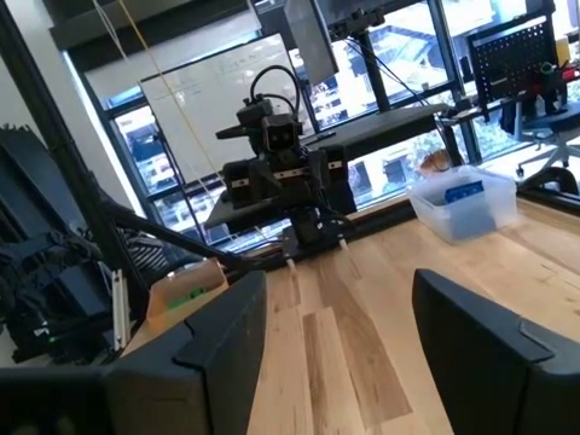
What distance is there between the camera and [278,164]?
1.981 feet

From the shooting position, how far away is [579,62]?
87.76 inches

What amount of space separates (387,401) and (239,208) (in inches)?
13.51

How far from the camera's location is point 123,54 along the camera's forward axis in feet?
10.863

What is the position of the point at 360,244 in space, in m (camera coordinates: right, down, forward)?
(0.134, 0.051, 0.733)

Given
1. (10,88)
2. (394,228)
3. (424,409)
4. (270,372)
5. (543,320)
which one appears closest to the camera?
(424,409)

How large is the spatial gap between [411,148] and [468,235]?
8.230ft

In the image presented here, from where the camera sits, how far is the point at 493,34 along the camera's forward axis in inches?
82.34

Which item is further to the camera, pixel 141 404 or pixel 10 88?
pixel 10 88

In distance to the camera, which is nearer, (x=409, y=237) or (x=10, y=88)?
(x=409, y=237)

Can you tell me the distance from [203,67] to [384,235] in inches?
117.15

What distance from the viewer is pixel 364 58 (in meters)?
1.557

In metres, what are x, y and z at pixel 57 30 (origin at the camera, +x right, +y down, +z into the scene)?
(-1.905, -1.532, 3.267)

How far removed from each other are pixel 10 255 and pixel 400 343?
2.485ft

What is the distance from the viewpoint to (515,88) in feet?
7.092

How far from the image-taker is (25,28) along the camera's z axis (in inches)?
124.35

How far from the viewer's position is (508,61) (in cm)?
212.1
